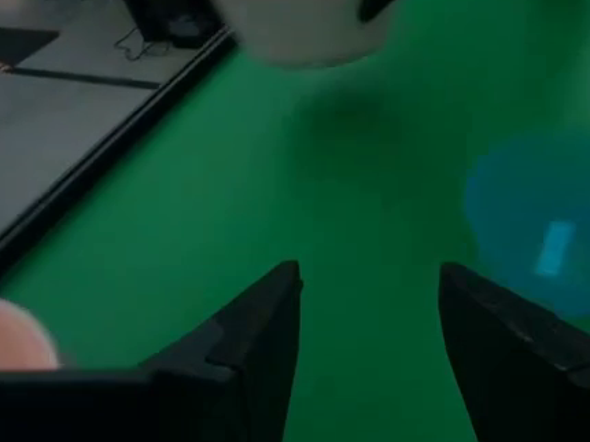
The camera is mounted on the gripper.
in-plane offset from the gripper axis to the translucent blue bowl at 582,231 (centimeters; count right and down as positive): +14.8, +5.6
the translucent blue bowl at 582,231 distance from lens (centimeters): 28.7
